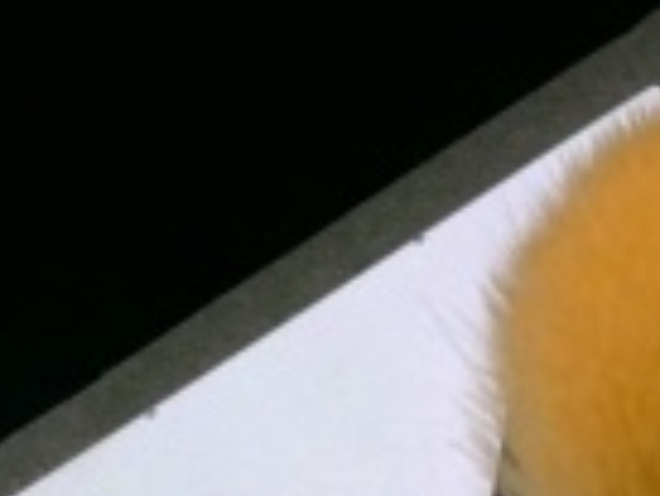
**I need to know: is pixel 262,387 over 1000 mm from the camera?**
no

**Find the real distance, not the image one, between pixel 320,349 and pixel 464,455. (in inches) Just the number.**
3.4

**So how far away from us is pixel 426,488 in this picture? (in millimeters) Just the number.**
361

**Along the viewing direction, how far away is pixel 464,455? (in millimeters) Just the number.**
361

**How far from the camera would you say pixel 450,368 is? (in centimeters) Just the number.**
39.3

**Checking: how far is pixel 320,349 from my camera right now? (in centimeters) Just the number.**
42.5

